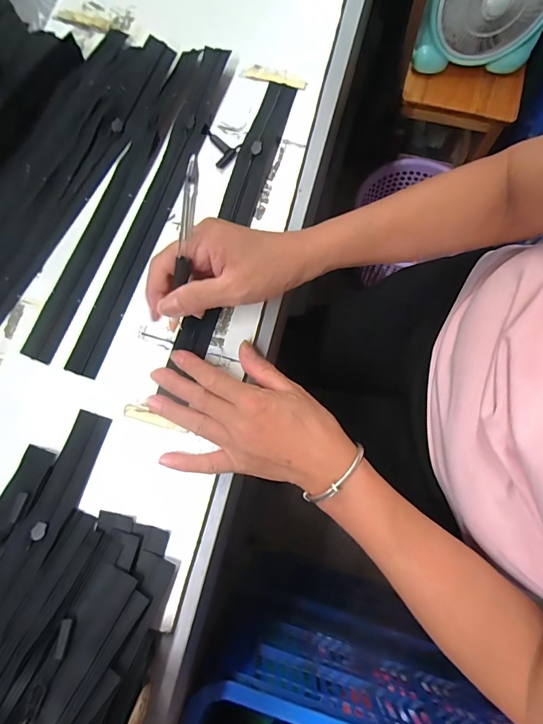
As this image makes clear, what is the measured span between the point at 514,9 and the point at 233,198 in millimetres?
682

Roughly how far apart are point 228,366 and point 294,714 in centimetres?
38.0

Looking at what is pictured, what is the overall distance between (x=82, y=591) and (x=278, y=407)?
20.2 centimetres

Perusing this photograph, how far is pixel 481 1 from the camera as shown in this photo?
2.148 feet

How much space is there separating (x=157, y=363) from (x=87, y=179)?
0.196 meters

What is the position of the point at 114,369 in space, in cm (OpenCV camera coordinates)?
(-14.1, 0.7, 34.4)

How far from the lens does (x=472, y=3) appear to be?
0.660 meters

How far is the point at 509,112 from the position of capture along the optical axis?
74.1cm

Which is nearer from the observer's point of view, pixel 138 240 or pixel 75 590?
pixel 75 590

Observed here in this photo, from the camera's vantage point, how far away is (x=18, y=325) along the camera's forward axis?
35.5 cm

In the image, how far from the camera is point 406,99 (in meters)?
0.761

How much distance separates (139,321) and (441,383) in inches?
11.35

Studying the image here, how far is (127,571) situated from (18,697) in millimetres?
91

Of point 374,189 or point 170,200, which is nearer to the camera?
point 170,200

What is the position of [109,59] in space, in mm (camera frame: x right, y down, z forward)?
(-171, -319, 405)

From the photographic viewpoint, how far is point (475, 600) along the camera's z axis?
0.285 metres

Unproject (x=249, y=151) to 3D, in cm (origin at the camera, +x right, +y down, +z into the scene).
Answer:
(-2.2, -20.7, 37.6)

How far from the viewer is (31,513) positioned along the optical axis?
308 mm

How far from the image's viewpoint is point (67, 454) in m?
0.328

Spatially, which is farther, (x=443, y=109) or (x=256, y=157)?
(x=443, y=109)

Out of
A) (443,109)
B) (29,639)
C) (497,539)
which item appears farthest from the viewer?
(443,109)

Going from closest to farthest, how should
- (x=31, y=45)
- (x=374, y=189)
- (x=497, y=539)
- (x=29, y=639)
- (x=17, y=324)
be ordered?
1. (x=29, y=639)
2. (x=497, y=539)
3. (x=17, y=324)
4. (x=31, y=45)
5. (x=374, y=189)

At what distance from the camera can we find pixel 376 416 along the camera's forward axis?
0.515 meters
